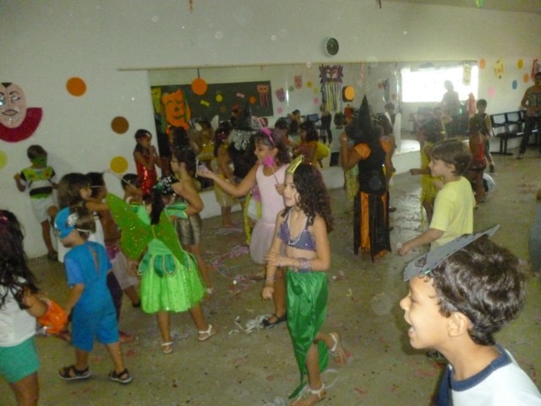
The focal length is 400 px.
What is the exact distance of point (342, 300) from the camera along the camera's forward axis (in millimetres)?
3828

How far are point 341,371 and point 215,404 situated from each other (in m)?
0.89

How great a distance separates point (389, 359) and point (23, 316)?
239cm

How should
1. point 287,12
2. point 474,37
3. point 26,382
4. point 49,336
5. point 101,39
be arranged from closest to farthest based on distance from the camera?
point 26,382 < point 49,336 < point 101,39 < point 287,12 < point 474,37

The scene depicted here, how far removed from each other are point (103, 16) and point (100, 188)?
143 inches

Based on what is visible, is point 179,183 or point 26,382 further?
point 179,183

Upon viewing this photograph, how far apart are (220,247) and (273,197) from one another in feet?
7.70

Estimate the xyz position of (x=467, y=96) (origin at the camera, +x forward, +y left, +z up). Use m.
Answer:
(10.48, -5.18, 2.78)

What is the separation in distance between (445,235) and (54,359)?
315 cm

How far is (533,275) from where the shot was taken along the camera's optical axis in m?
3.90

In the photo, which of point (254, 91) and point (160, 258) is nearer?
point (160, 258)

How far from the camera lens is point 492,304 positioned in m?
1.05

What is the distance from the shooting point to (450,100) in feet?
27.9

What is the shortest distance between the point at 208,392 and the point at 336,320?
4.24 ft

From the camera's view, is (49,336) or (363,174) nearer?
(49,336)

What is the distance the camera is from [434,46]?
9594 millimetres

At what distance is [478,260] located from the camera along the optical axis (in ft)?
3.48

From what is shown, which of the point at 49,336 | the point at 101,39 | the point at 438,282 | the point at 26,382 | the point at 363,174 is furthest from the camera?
the point at 101,39

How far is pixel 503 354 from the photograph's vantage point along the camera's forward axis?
1107 mm

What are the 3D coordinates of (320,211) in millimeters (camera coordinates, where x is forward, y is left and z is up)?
(2266, -285, -50)

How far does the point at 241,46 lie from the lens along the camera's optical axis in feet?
22.4

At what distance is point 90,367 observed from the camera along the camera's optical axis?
310cm

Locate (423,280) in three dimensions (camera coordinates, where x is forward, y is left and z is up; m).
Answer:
(1.16, -0.45, -0.22)
